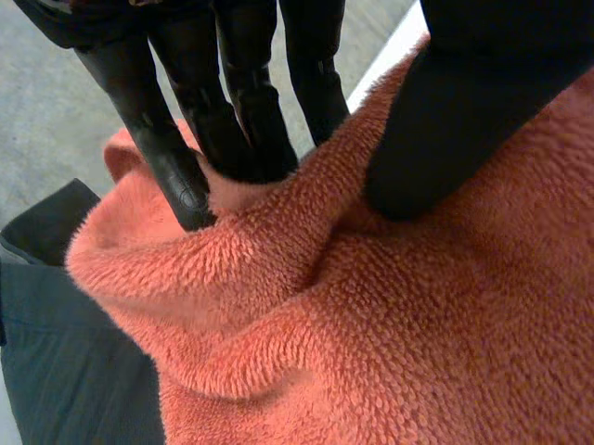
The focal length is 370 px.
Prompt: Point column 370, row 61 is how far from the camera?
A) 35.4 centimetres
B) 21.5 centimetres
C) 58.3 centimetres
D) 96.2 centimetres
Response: C

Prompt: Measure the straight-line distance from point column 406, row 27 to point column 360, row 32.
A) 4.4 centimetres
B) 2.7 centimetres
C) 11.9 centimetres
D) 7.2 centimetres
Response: D

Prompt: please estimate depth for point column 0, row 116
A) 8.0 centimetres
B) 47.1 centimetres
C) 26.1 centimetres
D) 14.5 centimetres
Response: B

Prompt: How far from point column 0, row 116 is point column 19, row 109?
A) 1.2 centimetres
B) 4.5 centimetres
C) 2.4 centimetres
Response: C

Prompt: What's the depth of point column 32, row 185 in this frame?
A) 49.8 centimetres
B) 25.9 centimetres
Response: A

